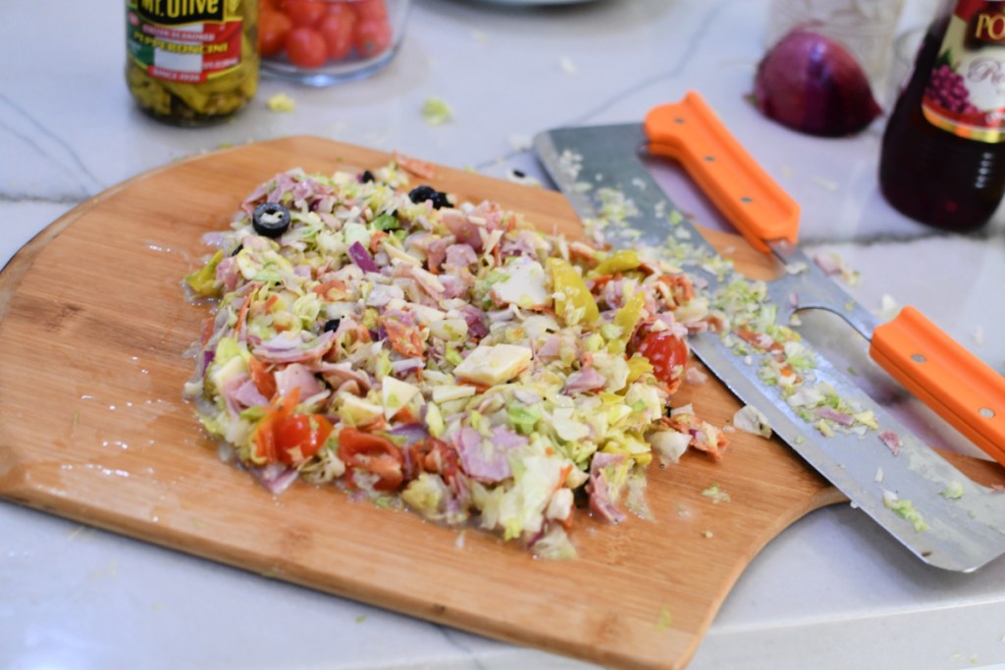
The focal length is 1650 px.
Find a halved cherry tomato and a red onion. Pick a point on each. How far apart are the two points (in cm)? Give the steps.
Halved cherry tomato: pixel (290, 433), depth ≈ 68.1 cm
Red onion: pixel (814, 86), depth ≈ 102.4 cm
Offset across the image ≈ 34.2 cm
Depth offset = 102.4 - 68.1 = 34.3 cm
Straight-line distance = √(offset across the image² + depth offset²) = √(34.2² + 34.3²) = 48.4 cm
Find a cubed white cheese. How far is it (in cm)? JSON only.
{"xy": [494, 364], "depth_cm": 71.9}
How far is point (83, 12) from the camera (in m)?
1.026
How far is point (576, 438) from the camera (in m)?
0.698
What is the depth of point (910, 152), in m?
0.930
